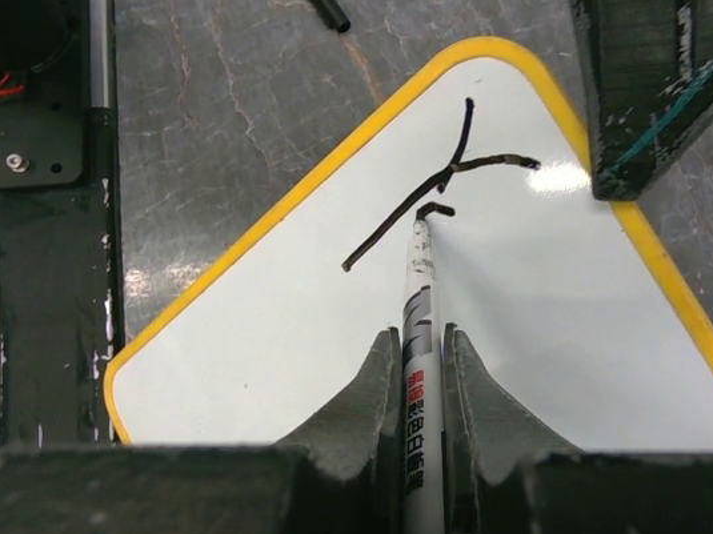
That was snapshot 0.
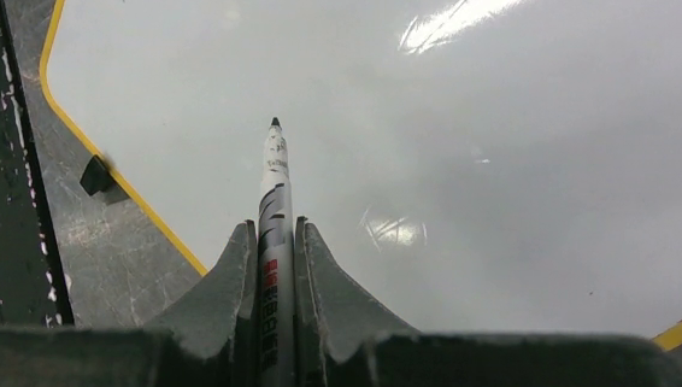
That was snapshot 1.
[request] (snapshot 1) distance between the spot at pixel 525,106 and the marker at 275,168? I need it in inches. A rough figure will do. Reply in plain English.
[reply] As the crow flies, the spot at pixel 525,106 to the marker at 275,168 is 4 in.
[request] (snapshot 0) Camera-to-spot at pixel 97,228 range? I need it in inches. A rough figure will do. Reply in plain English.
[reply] From where the picture was taken, the spot at pixel 97,228 is about 14 in away.
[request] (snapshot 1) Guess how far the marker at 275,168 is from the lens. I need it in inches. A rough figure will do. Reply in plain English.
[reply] The distance between the lens and the marker at 275,168 is 6 in.
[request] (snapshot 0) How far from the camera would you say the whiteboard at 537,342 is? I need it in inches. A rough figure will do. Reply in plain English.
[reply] Along the camera's viewing axis, the whiteboard at 537,342 is 7 in out.
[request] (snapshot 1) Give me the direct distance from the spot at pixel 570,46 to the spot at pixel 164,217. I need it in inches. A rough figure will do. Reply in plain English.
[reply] The spot at pixel 570,46 and the spot at pixel 164,217 sit about 9 in from each other.
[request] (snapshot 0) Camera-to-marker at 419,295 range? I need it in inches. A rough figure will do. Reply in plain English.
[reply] As far as I can tell, the marker at 419,295 is 6 in from the camera.
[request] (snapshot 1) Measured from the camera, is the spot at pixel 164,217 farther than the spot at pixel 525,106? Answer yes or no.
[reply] yes
